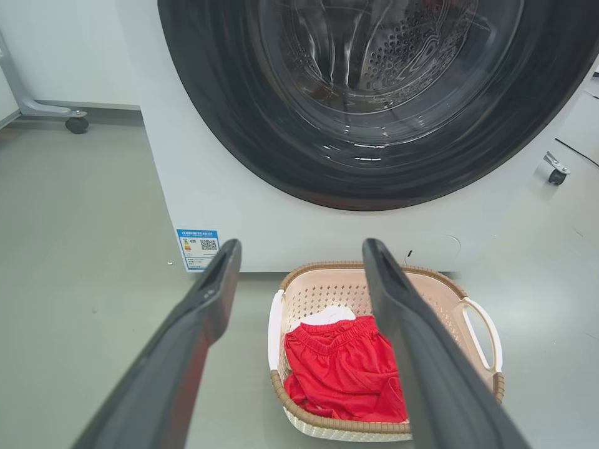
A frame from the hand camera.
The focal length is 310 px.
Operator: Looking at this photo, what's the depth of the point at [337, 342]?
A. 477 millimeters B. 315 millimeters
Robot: A.
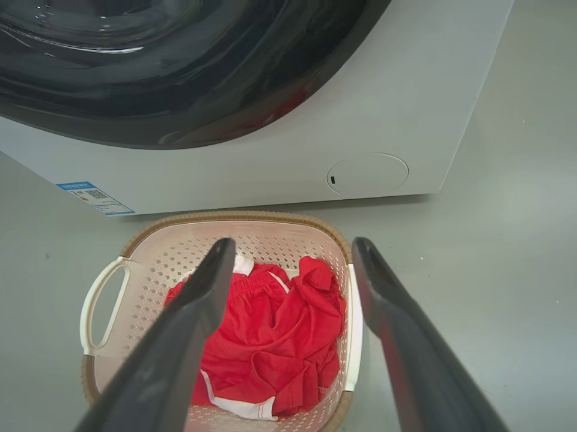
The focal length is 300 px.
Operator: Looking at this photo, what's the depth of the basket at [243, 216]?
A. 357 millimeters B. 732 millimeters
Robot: A.
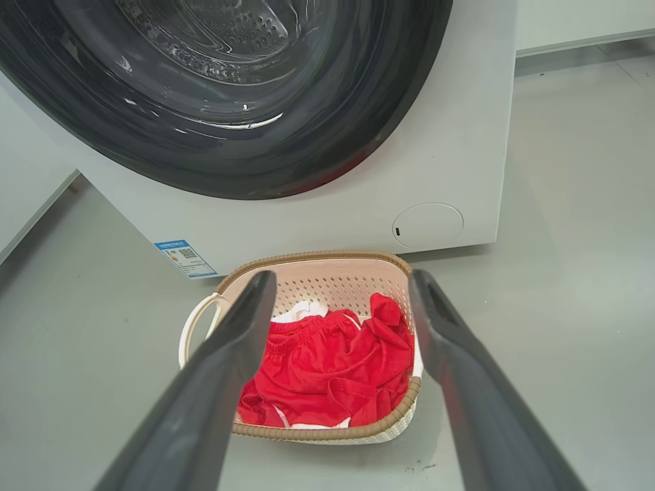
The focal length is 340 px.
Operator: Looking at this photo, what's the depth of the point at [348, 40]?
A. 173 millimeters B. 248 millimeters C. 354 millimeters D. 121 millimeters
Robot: C.
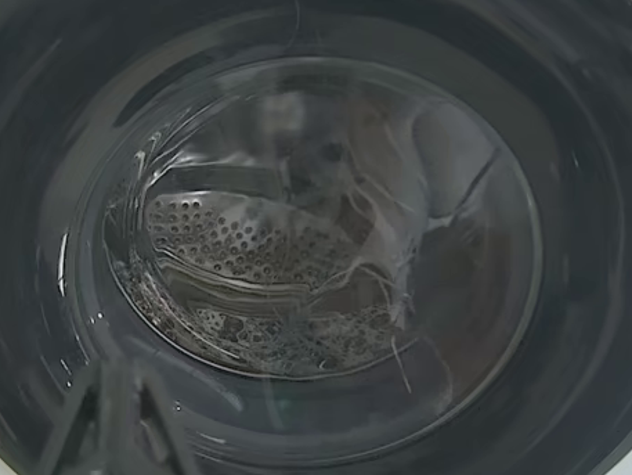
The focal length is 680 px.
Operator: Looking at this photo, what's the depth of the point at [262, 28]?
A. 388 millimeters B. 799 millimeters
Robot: A.
